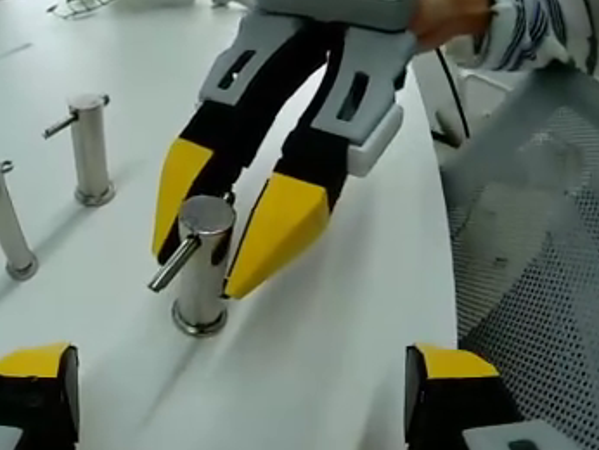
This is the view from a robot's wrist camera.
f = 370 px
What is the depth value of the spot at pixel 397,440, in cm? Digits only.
13.8

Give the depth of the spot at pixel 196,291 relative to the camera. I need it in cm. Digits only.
13.7

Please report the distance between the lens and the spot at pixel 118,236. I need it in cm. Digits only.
18.4

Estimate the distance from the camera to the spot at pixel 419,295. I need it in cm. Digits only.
20.6

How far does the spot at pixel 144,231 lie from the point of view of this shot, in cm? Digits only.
19.1

